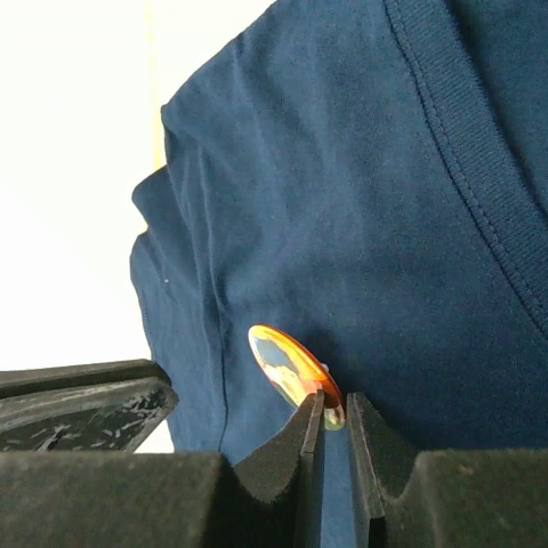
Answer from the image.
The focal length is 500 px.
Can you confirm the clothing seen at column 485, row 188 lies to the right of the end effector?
Yes
